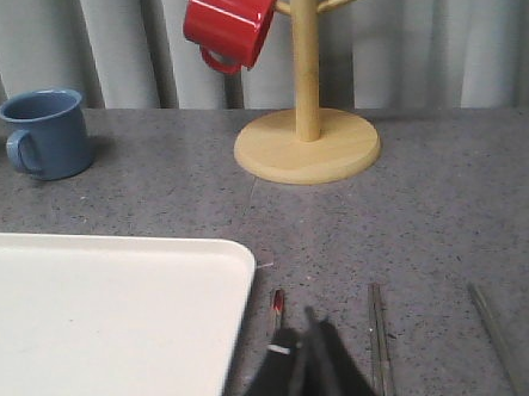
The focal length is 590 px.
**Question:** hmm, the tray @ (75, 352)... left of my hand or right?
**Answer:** Left

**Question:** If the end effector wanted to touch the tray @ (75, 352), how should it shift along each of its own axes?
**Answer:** 5.8 inches left, 5.8 inches down, 8.9 inches forward

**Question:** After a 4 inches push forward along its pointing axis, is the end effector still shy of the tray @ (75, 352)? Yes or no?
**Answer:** Yes

